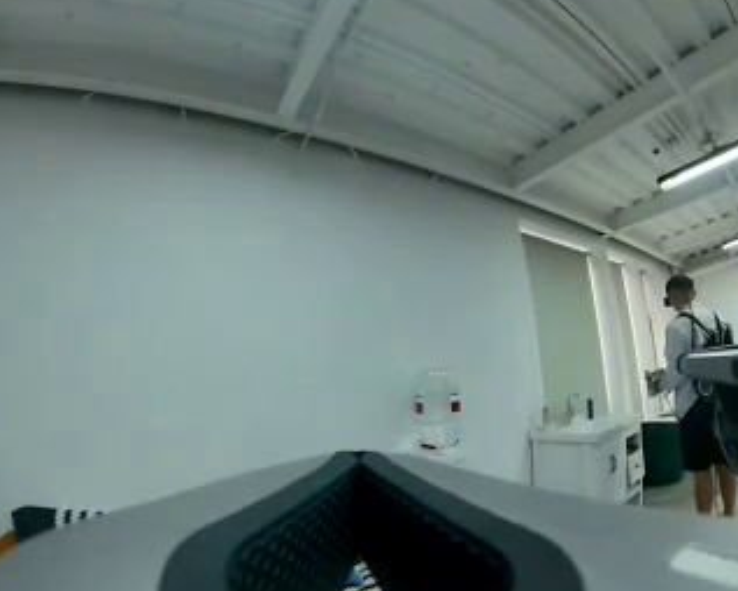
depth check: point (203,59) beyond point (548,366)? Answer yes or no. no
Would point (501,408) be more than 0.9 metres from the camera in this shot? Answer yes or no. yes
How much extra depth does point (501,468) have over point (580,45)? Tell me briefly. Subtracting the depth of point (580,45) from that of point (501,468) gives 0.70 metres.
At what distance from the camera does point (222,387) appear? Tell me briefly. Measured from the camera, point (222,387) is 1.55 metres away.
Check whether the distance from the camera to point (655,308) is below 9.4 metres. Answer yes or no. yes
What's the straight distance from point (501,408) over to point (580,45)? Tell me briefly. Point (501,408) and point (580,45) sit about 2.33 metres from each other.
